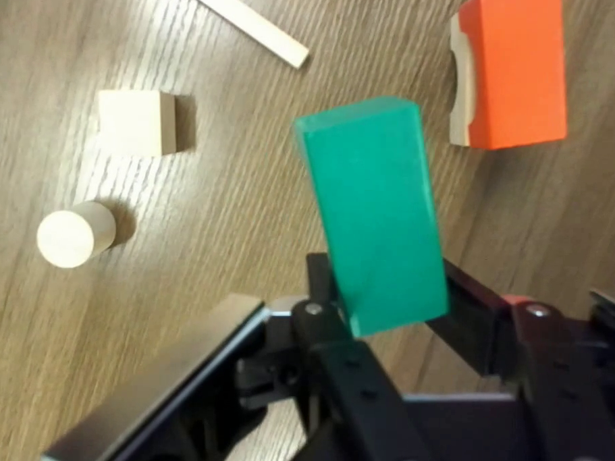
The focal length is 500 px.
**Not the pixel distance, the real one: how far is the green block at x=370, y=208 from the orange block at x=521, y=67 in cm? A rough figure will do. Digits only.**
10

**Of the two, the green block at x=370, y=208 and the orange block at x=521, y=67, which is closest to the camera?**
green block

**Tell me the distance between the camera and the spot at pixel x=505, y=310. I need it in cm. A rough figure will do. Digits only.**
13

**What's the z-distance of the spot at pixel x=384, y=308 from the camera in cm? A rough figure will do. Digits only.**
14

